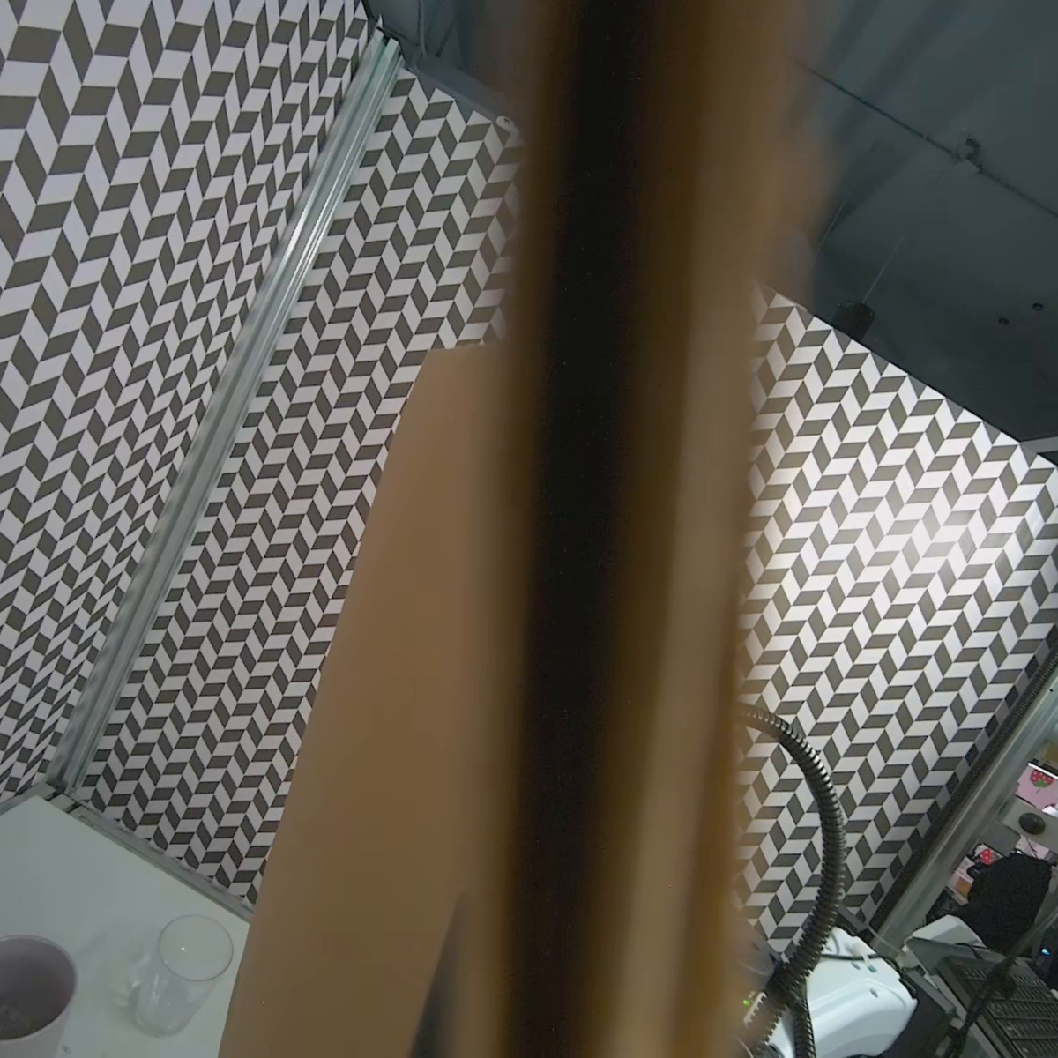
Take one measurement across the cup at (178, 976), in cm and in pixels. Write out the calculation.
True span: about 6.5 cm
Endpoints: (150, 956), (207, 996)
Span in pixels = sqrt((207 - 150)^2 + (996 - 956)^2) = 70 px
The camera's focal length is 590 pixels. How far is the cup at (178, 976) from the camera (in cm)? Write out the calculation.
Distance = focal length * true span / span in pixels = 590 * 6.5 / 70 = 54.8 cm
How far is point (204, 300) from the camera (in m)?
0.611
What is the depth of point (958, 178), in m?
2.261
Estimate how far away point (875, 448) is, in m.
0.679
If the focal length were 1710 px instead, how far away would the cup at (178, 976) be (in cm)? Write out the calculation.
Distance = focal length * true span / span in pixels = 1710 * 6.5 / 70 = 158.8 cm
